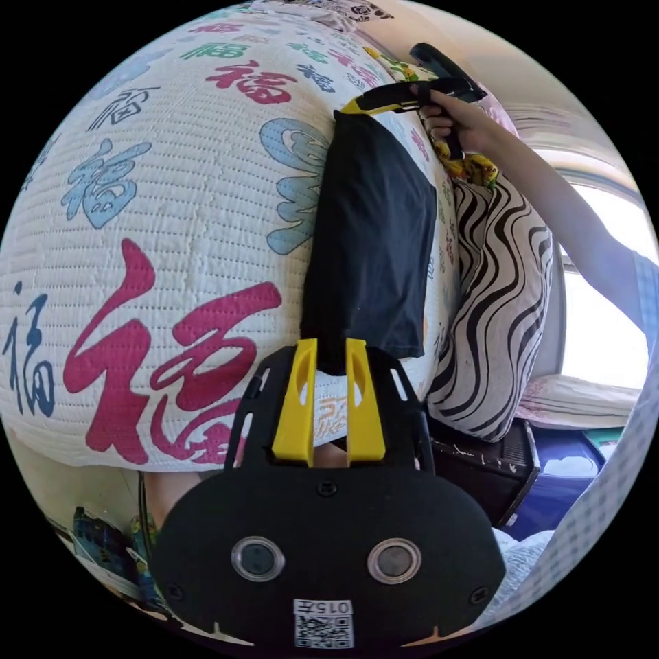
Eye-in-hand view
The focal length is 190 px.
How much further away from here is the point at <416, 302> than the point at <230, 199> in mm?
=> 193 mm.
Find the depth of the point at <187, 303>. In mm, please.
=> 114 mm.
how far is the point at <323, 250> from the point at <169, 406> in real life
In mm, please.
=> 182 mm.
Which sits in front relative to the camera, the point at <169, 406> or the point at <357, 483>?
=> The point at <357, 483>.
